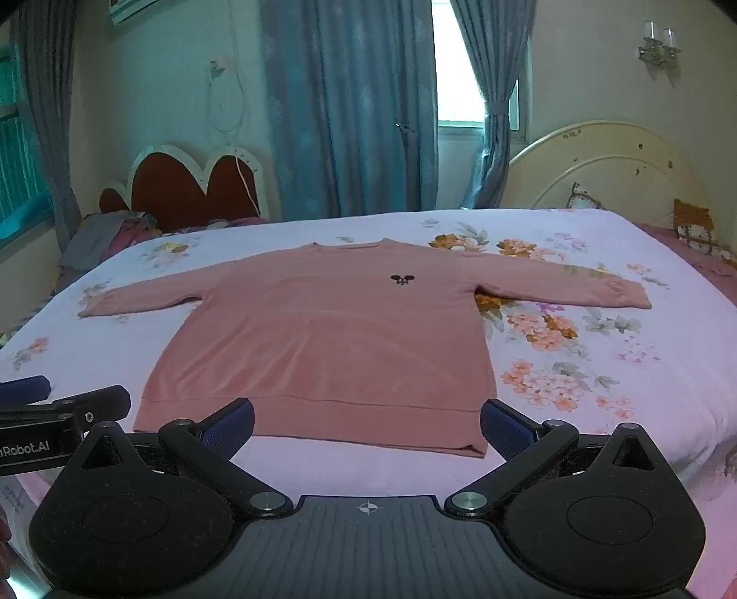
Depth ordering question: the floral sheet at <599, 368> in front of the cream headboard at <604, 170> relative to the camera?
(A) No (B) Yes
(B)
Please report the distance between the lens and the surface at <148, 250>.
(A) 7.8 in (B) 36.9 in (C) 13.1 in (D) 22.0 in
(B)
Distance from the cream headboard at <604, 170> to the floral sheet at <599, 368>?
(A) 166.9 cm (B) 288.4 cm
(A)
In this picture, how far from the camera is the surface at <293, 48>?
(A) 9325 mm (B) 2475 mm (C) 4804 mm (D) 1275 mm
(D)
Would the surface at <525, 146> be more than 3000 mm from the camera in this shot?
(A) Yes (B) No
(B)
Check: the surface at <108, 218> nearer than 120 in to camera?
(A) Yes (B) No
(A)
